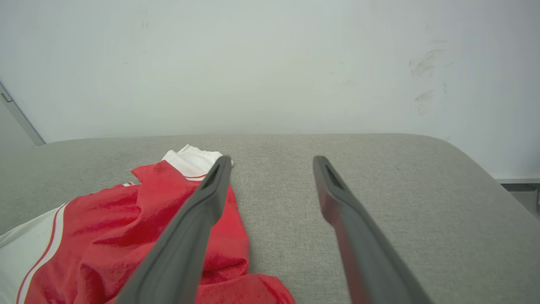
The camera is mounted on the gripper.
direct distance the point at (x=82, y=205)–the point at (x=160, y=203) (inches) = 5.4
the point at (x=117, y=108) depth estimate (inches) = 27.2
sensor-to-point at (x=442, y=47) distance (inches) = 19.6
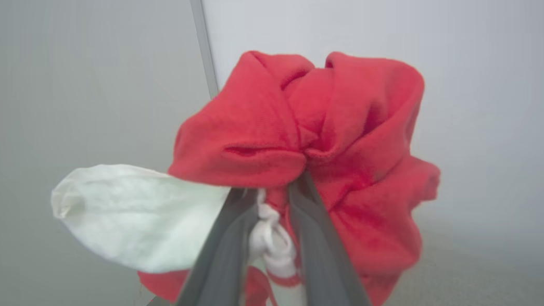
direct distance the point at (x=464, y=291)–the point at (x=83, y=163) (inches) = 24.0
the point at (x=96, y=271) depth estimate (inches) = 19.9
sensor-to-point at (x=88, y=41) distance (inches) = 16.3
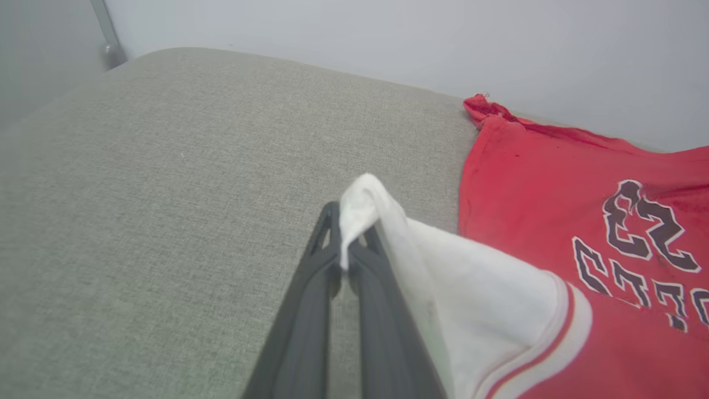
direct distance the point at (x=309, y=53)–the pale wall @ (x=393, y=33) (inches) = 6.9
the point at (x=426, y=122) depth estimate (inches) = 12.9
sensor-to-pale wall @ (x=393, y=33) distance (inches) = 20.8
